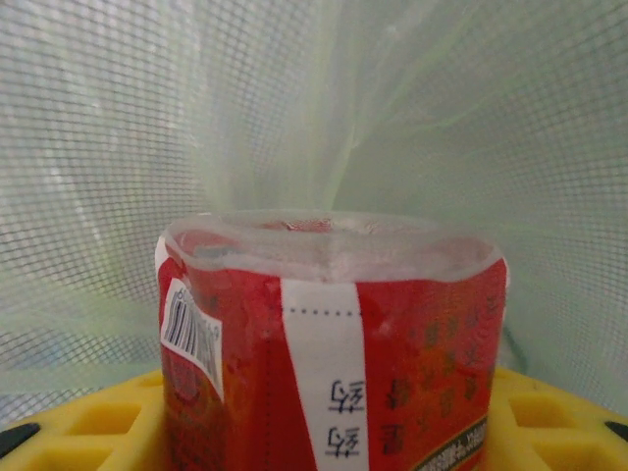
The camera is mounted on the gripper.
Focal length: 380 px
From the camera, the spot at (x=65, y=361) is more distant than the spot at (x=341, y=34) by 3.8 centimetres.
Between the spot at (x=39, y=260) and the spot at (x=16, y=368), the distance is 4.1 centimetres.
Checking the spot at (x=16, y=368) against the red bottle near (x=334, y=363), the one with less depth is the red bottle near (x=334, y=363).
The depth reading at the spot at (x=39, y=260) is 12.9 centimetres.
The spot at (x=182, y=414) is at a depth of 6.3 centimetres.
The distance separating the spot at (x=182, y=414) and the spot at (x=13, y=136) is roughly 10.0 centimetres.
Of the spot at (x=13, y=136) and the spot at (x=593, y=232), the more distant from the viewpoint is the spot at (x=593, y=232).
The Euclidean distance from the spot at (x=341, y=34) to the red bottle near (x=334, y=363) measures 9.9 centimetres.
